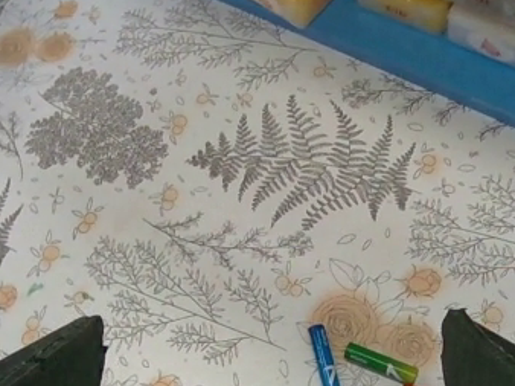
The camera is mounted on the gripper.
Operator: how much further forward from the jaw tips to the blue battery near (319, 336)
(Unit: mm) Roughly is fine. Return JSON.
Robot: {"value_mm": 110}
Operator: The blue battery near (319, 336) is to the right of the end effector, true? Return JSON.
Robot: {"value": true}
